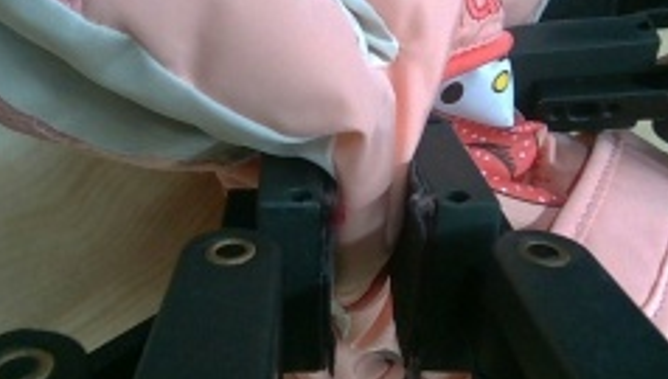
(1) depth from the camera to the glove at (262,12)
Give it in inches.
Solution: 2.7 inches, roughly.
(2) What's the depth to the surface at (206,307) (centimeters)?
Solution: Approximately 6.2 centimeters.
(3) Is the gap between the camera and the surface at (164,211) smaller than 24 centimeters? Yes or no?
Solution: yes
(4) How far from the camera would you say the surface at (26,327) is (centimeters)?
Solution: Roughly 14.8 centimeters.
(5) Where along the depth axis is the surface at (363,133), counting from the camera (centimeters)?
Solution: It's roughly 8.0 centimeters from the lens.
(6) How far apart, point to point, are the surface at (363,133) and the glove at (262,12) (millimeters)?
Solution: ~21 millimeters
